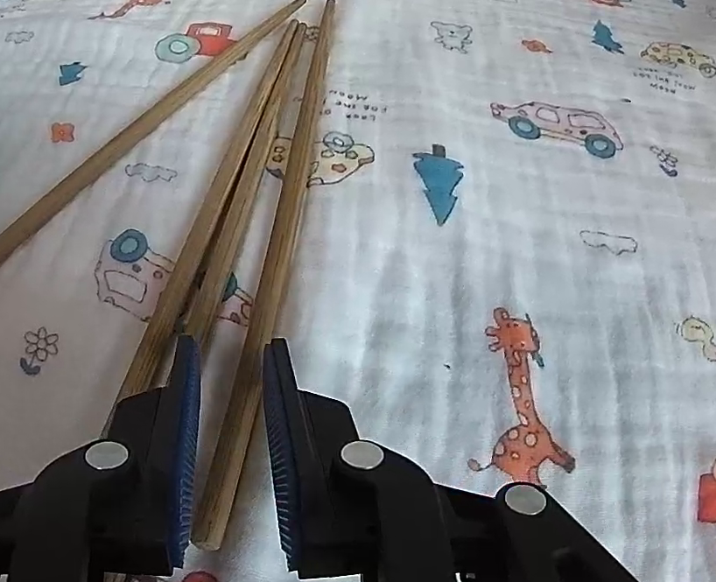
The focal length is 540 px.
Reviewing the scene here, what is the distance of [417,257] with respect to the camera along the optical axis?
0.538 ft

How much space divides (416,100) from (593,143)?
75 millimetres

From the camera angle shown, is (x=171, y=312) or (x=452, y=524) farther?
(x=171, y=312)

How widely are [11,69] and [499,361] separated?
25.8 cm

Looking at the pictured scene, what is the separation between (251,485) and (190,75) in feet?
0.54

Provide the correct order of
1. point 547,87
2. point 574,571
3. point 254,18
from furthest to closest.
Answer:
point 254,18 → point 547,87 → point 574,571

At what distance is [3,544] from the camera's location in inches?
2.25

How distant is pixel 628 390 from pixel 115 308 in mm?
155

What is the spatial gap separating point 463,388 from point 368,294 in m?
0.04

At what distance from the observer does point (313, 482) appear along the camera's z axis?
80 millimetres

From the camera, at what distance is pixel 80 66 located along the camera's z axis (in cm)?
21.4

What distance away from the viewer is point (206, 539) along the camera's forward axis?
0.12 metres

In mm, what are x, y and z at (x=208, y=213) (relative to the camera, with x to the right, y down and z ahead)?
(-47, -25, 166)

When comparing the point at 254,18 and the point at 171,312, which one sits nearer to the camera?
the point at 171,312

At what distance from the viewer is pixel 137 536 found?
0.07 meters

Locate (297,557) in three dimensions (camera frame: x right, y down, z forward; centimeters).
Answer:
(-0.7, 3.9, 7.2)

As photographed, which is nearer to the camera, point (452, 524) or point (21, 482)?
point (452, 524)

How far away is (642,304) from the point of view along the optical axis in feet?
0.52

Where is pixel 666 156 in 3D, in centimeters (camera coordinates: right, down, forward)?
(13.4, -4.9, 19.6)

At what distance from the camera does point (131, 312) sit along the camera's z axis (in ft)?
0.49

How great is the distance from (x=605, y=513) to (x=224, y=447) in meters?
0.10

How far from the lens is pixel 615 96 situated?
0.703 ft

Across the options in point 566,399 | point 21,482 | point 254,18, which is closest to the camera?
point 21,482
